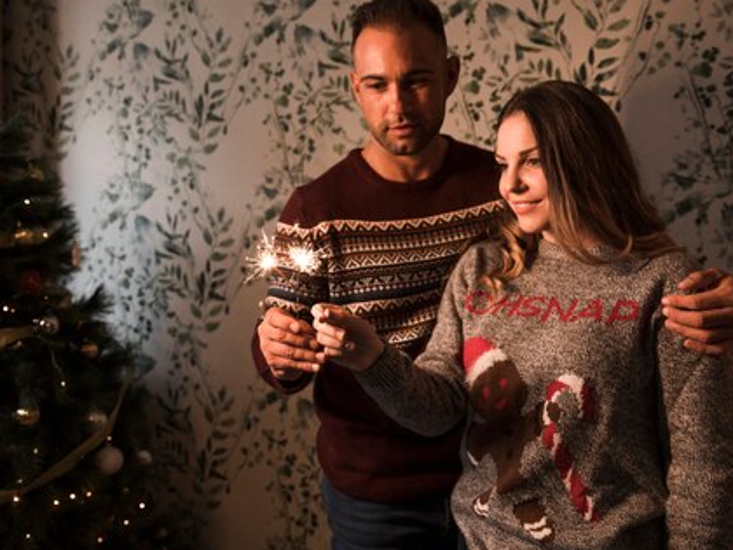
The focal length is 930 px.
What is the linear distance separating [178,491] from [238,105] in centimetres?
111

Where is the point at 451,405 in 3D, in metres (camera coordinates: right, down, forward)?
(0.12, 0.18, 1.33)

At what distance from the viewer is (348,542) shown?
1.60 metres

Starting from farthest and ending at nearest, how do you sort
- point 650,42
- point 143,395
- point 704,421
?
point 143,395 > point 650,42 > point 704,421

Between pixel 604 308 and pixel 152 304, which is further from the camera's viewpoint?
pixel 152 304

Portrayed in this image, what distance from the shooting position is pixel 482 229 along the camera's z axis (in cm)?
154

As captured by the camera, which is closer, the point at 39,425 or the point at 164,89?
the point at 39,425

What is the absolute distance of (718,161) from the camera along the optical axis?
70.0 inches

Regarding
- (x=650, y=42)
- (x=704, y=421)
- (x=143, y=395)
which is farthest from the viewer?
(x=143, y=395)

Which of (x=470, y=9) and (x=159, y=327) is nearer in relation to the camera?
(x=470, y=9)

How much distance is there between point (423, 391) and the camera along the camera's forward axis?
130cm

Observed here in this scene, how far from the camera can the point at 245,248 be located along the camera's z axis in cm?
247

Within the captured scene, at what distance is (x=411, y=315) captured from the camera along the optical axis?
1.54 metres

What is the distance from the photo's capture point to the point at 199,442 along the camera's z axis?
2.62 m

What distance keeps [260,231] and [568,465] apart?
1.37m

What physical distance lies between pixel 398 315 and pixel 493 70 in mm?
751

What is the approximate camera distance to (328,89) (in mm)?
2294

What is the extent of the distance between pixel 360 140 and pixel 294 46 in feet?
1.04

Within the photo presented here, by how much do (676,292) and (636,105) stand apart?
737 millimetres

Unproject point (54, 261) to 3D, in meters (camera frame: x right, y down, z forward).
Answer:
(-0.71, -0.03, 2.10)

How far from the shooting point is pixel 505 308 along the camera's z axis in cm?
133

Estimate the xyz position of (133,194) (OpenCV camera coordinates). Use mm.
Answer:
(-681, -234, 2685)

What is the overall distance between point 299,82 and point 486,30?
0.53 meters
